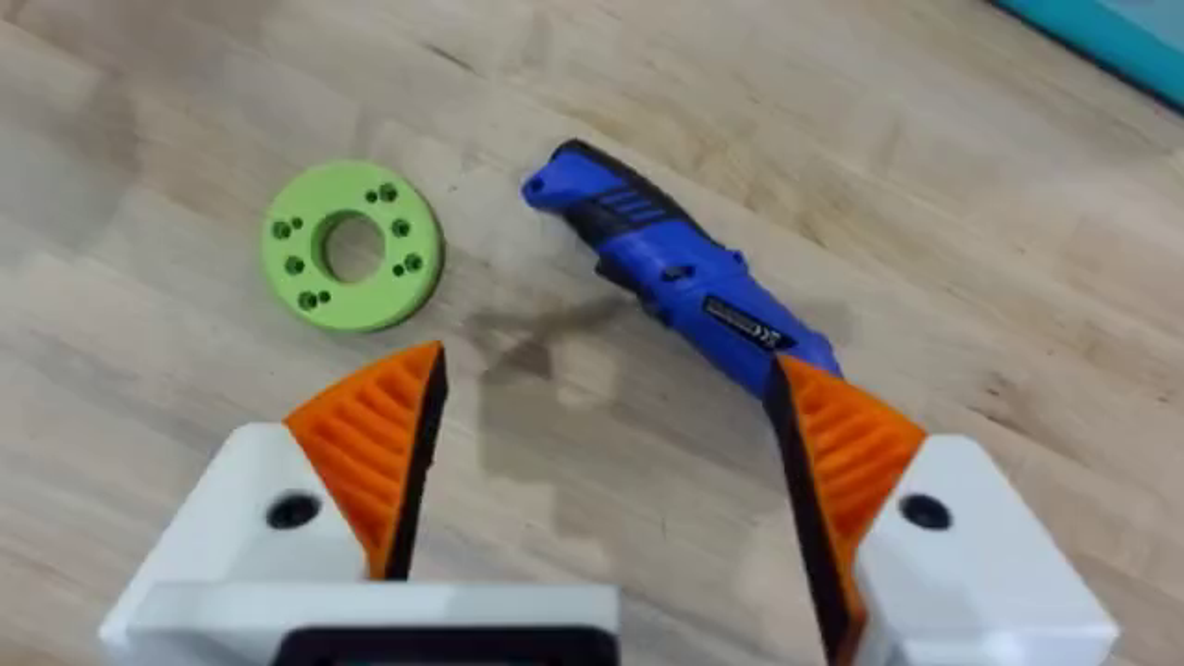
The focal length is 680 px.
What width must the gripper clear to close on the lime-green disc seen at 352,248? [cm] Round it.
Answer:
Best guess: 8 centimetres.
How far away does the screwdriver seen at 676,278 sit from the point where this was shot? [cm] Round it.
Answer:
Roughly 30 centimetres from the viewpoint.
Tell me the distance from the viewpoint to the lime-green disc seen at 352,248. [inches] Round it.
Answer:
Somewhere near 13 inches.
